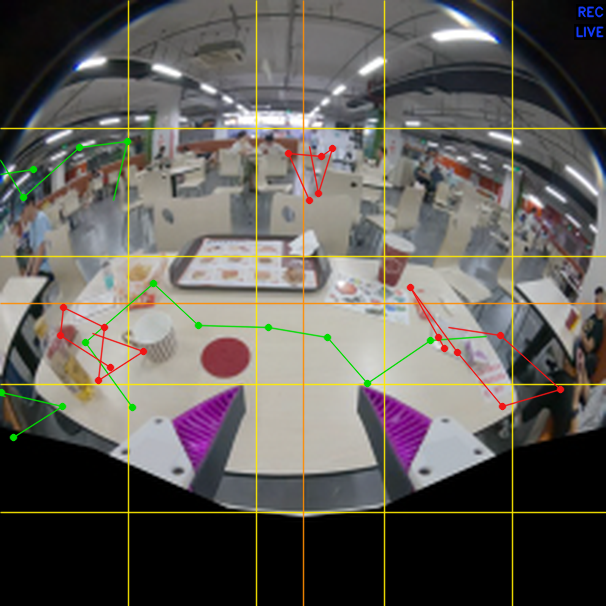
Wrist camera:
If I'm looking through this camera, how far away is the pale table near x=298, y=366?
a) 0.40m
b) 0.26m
a) 0.40m

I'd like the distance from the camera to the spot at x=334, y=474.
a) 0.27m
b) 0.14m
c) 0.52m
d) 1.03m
a) 0.27m

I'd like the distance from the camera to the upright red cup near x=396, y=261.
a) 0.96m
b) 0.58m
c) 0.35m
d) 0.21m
b) 0.58m

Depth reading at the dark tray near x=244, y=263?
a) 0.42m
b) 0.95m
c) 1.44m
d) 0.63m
d) 0.63m

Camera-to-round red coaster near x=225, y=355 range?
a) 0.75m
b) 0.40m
b) 0.40m

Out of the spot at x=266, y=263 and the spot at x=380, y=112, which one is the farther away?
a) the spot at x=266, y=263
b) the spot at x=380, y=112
b) the spot at x=380, y=112

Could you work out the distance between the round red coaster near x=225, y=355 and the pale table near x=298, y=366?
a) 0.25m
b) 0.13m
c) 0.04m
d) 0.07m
b) 0.13m

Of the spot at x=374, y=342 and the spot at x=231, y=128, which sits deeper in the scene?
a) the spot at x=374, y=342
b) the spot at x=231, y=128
b) the spot at x=231, y=128

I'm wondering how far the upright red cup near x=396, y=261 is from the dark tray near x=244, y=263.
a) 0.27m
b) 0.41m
b) 0.41m

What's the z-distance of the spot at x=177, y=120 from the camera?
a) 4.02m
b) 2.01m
a) 4.02m

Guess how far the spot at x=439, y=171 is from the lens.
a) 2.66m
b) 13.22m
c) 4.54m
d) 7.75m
c) 4.54m

